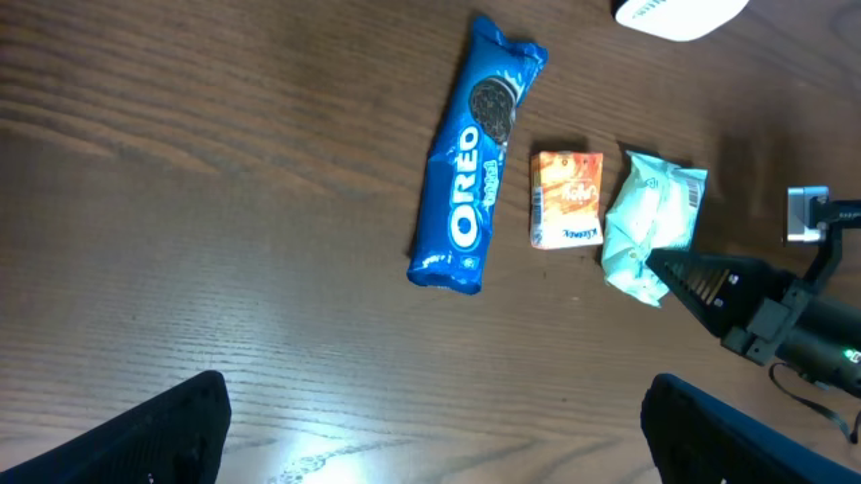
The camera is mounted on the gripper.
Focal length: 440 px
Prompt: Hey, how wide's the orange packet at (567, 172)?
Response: I'd say 0.053 metres.

